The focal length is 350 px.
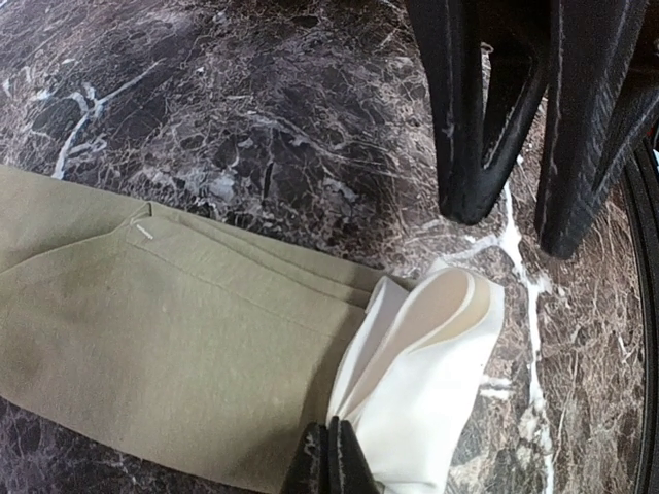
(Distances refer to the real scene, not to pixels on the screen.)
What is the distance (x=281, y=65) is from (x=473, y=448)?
0.667 feet

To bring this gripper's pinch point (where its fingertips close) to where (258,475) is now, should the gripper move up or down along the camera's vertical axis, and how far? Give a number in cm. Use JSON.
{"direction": "down", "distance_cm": 2.0}

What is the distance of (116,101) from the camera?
15.1 cm

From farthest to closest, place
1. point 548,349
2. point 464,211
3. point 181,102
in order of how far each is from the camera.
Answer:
point 181,102 > point 548,349 > point 464,211

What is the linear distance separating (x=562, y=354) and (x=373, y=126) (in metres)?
0.143

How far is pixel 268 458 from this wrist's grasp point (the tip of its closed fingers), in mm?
25

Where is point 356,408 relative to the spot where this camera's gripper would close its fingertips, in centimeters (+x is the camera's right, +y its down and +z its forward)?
(0.8, -0.8, 0.3)

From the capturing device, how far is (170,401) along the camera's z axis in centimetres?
10.1

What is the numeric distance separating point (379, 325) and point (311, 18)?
196 mm

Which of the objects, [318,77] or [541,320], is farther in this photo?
[318,77]

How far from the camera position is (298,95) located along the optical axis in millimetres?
166

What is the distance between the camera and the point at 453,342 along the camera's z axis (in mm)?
97

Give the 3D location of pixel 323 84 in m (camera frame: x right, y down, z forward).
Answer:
(0.002, -0.085, 0.171)

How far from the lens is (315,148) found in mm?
154

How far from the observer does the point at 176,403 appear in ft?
0.331

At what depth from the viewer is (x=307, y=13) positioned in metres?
0.198

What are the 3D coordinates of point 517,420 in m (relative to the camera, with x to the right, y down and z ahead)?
(0.082, 0.072, 0.120)

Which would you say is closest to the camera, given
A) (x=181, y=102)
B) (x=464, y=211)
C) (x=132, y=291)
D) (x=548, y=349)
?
(x=464, y=211)

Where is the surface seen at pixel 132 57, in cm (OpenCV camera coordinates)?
(-10.9, -11.1, 16.4)

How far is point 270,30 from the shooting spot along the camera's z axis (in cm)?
18.5

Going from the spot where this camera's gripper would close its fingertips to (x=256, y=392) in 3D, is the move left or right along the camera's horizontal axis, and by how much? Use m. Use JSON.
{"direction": "left", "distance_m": 0.023}

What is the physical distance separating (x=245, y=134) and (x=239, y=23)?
9.6cm

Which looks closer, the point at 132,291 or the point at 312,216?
the point at 132,291

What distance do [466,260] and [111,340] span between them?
143 mm

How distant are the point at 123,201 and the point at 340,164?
0.095 metres

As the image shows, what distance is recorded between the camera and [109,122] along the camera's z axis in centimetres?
14.5
